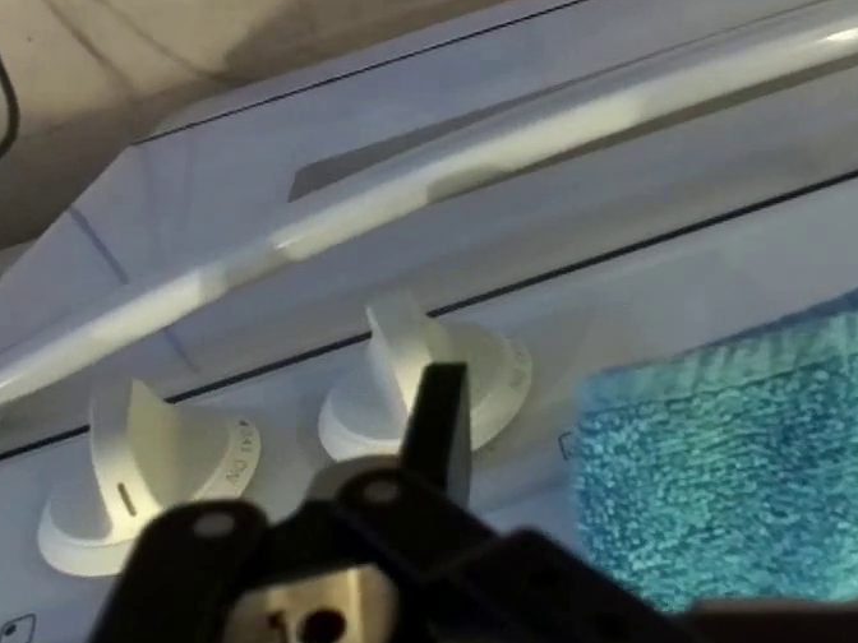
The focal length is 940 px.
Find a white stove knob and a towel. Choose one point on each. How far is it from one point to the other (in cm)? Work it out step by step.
White stove knob: pixel (169, 454), depth: about 24.0 cm
Towel: pixel (776, 486), depth: about 18.6 cm
Offset across the image: about 14.3 cm
Depth offset = 24.0 - 18.6 = 5.4 cm
Distance = sqrt(offset across the image^2 + depth offset^2) = sqrt(14.3^2 + 5.4^2) = 15.3 cm
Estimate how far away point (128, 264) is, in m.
0.480
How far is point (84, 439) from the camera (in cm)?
29.0
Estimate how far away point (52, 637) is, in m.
0.224
